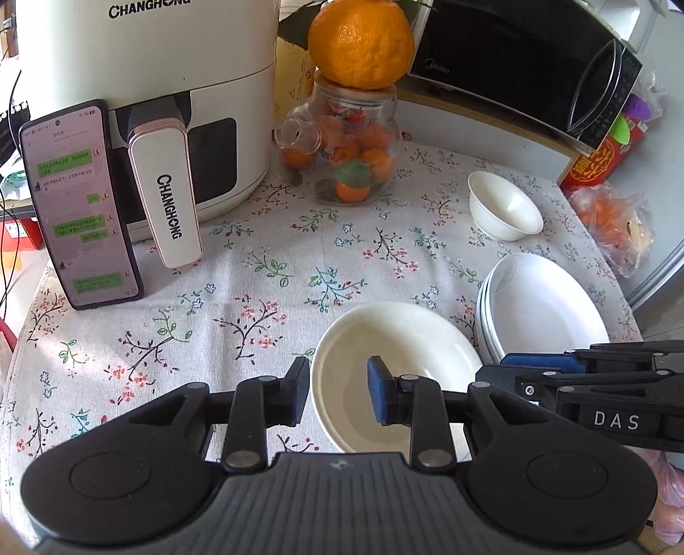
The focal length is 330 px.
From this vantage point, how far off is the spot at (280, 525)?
3.8 cm
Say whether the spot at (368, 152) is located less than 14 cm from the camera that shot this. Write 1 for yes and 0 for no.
0
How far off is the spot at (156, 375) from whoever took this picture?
19.8 cm
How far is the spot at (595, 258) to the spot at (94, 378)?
66.9 cm
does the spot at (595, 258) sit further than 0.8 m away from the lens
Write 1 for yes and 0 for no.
0
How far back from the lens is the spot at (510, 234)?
34.3 cm
